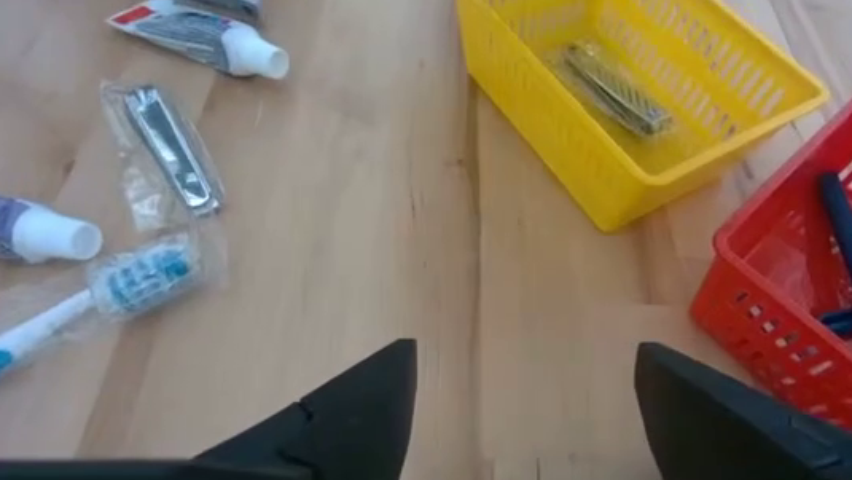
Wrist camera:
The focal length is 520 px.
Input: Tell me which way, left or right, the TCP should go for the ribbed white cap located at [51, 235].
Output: Going by the photo, left.
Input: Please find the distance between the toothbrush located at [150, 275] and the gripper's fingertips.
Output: roughly 164 millimeters
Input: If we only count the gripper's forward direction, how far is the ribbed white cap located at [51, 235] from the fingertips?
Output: Around 89 millimeters to go.
